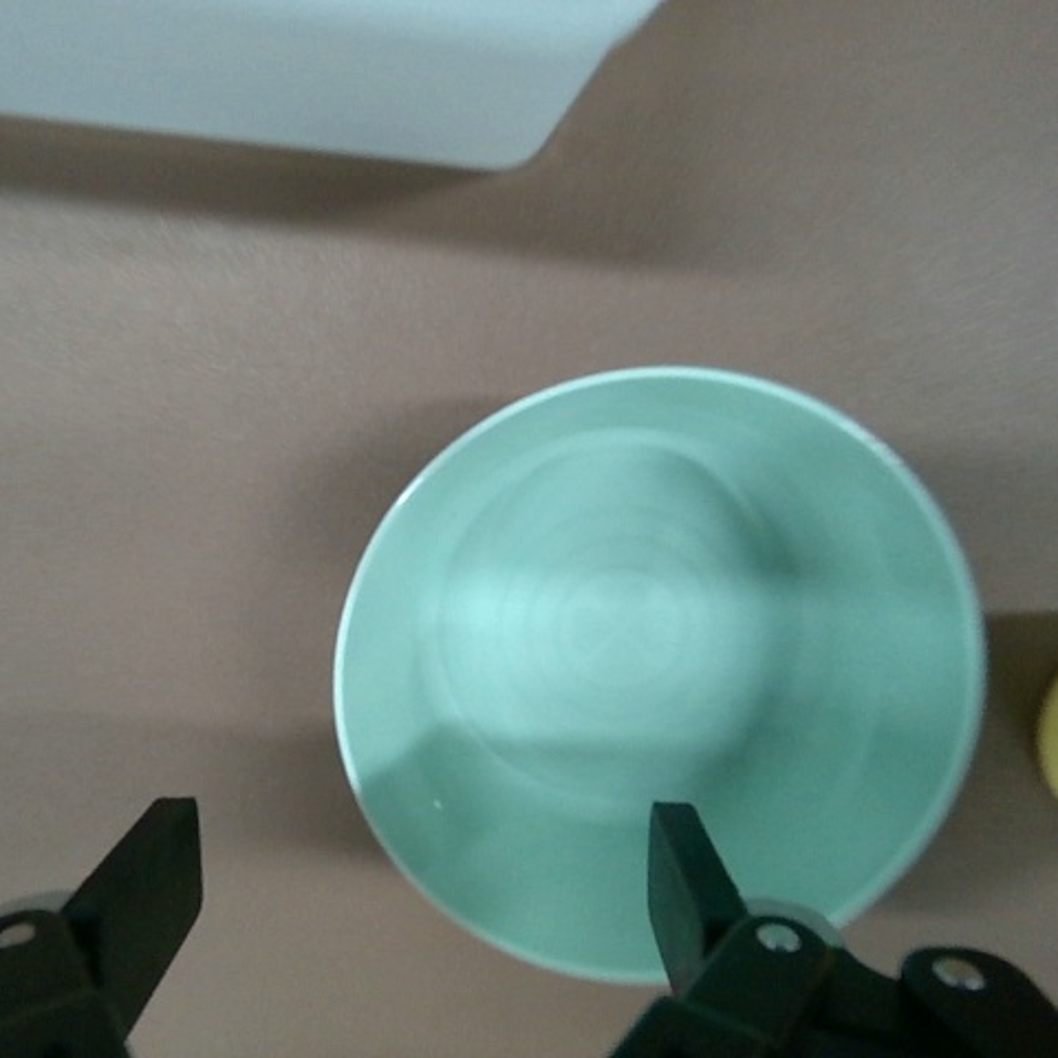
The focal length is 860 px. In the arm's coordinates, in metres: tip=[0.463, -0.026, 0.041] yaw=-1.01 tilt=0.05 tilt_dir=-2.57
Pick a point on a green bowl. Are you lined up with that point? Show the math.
Green bowl: at (657, 662)
Where the gripper would land: (423, 858)
Error right in the picture ≈ 0.054 m
Error up in the picture ≈ 0.026 m
Picture right, in the arm's axes = (cos(yaw), sin(yaw)) = (cos(-1.01), sin(-1.01)) = (0.532, -0.847)
Picture up, in the arm's axes = (-sin(yaw), cos(yaw)) = (0.847, 0.532)
Move = error right × picture right + error up × picture up = 0.054 × (0.532, -0.847) + 0.026 × (0.847, 0.532) = (0.051, -0.032) m
Goal = tip + move = (0.463, -0.026) + (0.051, -0.032) = (0.514, -0.058) m
Distance to move = √(0.051² + (-0.032)²) = 0.060 m
Lined up (within 0.02 m)? 0.060 ≥ 0.02, so no
